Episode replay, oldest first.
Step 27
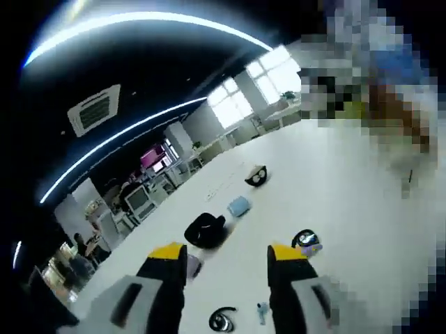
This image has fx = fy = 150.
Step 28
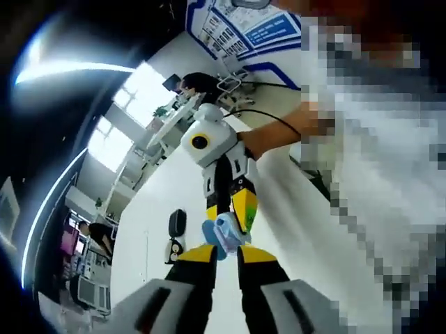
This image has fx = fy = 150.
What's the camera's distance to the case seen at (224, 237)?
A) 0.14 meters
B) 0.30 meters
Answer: A)
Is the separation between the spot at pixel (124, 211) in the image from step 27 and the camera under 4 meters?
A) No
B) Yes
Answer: B)
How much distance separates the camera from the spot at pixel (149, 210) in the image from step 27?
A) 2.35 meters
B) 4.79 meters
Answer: A)
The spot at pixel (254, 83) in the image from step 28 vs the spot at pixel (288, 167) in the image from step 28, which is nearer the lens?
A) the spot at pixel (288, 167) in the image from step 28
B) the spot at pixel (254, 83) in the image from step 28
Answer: A)
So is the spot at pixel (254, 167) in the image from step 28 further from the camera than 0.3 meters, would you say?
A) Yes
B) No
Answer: B)
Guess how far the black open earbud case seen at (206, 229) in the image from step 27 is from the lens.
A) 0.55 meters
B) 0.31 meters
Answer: B)
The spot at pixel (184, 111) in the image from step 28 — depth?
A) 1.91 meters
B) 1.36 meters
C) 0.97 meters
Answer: A)
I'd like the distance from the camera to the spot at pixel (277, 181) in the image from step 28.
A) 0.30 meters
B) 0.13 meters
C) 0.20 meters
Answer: A)
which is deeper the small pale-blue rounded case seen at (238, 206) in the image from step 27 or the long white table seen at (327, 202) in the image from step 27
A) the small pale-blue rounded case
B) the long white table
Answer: A)
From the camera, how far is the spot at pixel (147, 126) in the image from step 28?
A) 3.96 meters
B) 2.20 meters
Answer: A)
